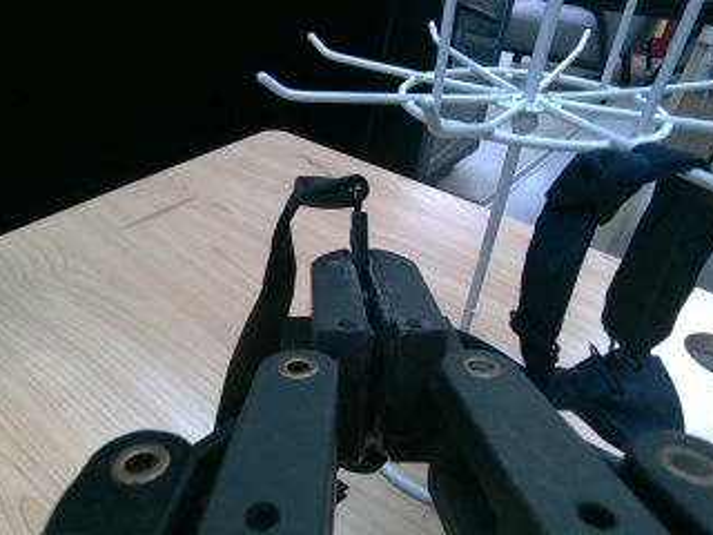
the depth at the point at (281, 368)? 6.9 cm
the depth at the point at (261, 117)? 137.3 cm
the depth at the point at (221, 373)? 32.8 cm
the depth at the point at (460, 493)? 7.0 cm
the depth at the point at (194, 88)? 115.3 cm
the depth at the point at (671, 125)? 17.6 cm
